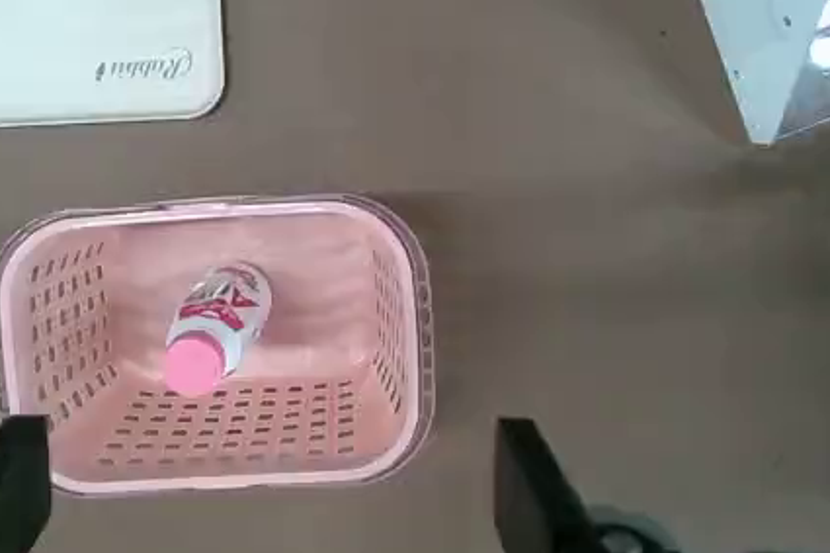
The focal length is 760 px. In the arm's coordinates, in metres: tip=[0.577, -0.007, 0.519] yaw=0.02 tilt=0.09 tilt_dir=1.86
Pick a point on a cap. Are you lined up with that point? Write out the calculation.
Cap: at (194, 356)
Spot straight below the gripper: (332, 214)
Error right in the picture: about -0.083 m
Error up in the picture: about -0.072 m
Picture right, in the arm's axes = (cos(yaw), sin(yaw)) = (cos(0.02), sin(0.02)) = (1.000, 0.020)
Picture up, in the arm's axes = (-sin(yaw), cos(yaw)) = (-0.020, 1.000)
Move = error right * picture right + error up * picture up = -0.083 * (1.000, 0.020) + (-0.072) * (-0.020, 1.000) = (-0.082, -0.074) m
Target = tip + move = (0.577, -0.007) + (-0.082, -0.074) = (0.495, -0.081) m
Length of the move = sqrt((-0.082)^2 + (-0.074)^2) = 0.110 m
Lined up (within 0.02 m)? 0.110 >= 0.02, so no
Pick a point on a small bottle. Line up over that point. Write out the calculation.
Small bottle: at (221, 317)
Spot straight below the gripper: (332, 214)
Error right in the picture: about -0.072 m
Error up in the picture: about -0.057 m
Picture right, in the arm's axes = (cos(yaw), sin(yaw)) = (cos(0.02), sin(0.02)) = (1.000, 0.020)
Picture up, in the arm's axes = (-sin(yaw), cos(yaw)) = (-0.020, 1.000)
Move = error right * picture right + error up * picture up = -0.072 * (1.000, 0.020) + (-0.057) * (-0.020, 1.000) = (-0.071, -0.058) m
Target = tip + move = (0.577, -0.007) + (-0.071, -0.058) = (0.506, -0.065) m
Length of the move = sqrt((-0.071)^2 + (-0.058)^2) = 0.092 m
Lined up to begin with (within 0.02 m)? 0.092 >= 0.02, so no
